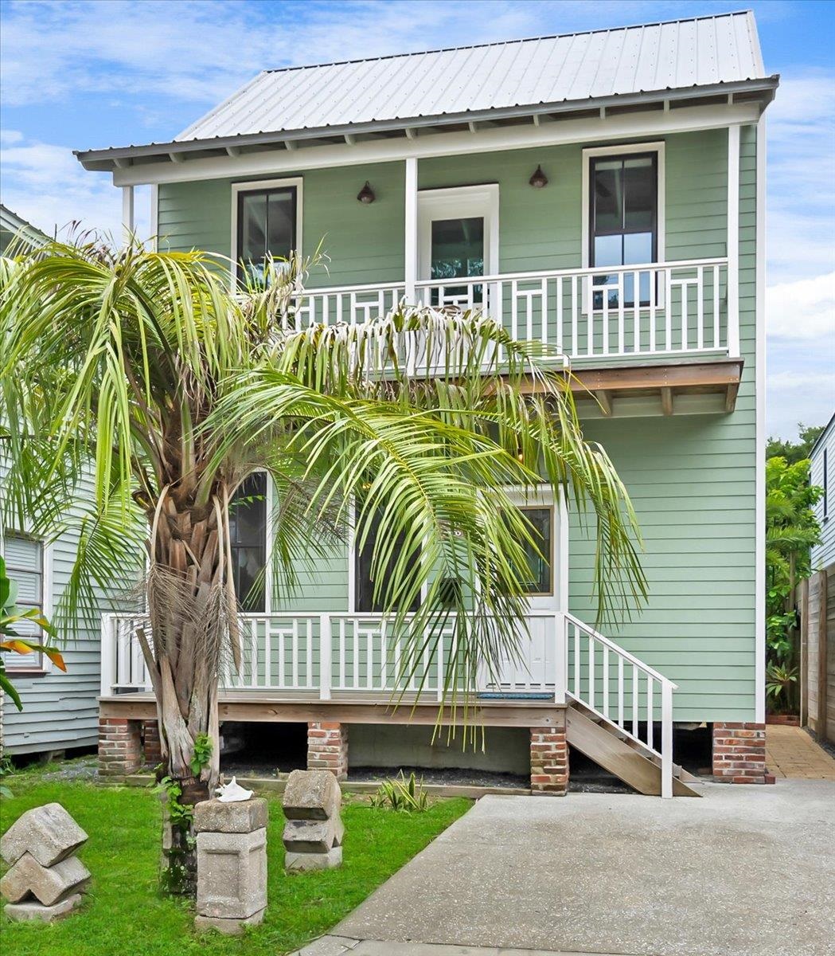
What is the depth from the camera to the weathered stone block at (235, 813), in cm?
552.0
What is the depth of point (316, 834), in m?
6.527
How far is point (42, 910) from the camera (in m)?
5.605
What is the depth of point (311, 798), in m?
6.578
